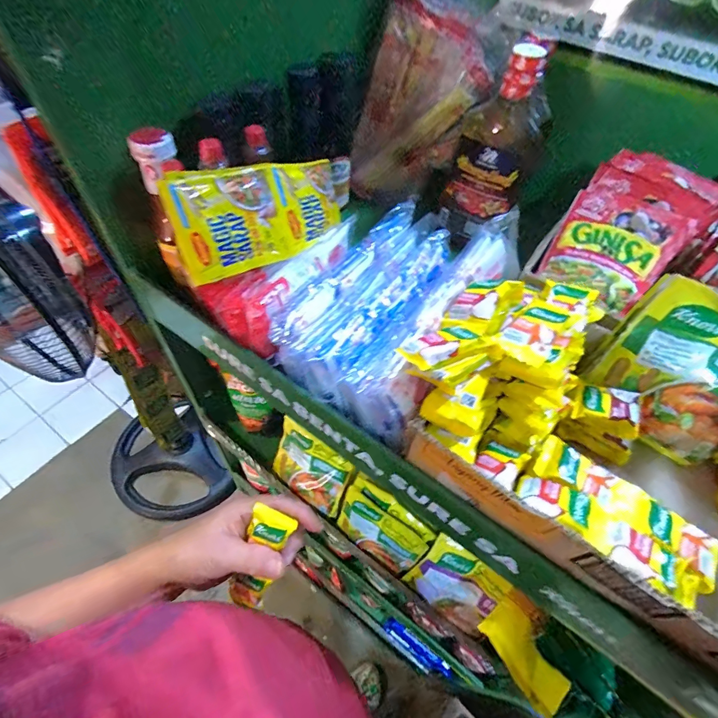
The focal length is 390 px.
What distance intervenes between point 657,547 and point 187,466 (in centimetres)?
135.6

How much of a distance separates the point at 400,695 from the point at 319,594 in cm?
32.9

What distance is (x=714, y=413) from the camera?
29.5 centimetres

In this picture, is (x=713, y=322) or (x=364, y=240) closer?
(x=713, y=322)

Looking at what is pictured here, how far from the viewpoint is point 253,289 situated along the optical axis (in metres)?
0.302

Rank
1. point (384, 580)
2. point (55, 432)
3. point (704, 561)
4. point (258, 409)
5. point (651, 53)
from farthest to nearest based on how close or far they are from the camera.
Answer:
point (55, 432) > point (384, 580) > point (258, 409) > point (651, 53) > point (704, 561)

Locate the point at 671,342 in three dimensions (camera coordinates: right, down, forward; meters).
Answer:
(0.237, -0.012, 0.292)

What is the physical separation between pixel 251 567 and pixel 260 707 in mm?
84

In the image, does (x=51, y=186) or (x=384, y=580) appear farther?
(x=384, y=580)

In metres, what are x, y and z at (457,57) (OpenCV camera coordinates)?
(0.106, -0.323, 0.414)

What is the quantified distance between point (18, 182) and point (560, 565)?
51.4 centimetres

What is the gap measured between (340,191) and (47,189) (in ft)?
0.975

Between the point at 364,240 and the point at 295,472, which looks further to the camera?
the point at 295,472

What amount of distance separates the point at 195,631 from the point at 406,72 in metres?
0.587

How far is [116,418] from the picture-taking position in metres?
1.429

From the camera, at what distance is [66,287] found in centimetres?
55.6

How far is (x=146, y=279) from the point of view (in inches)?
18.57

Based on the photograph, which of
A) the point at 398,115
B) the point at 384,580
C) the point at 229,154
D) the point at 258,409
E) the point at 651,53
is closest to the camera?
the point at 229,154

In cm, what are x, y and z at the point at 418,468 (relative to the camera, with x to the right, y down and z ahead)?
(4.3, 7.8, 27.3)

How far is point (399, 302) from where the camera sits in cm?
33.0

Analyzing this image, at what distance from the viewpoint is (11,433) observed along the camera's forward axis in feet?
4.698

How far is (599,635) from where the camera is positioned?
0.250 meters

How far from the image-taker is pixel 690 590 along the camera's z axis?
23.6cm
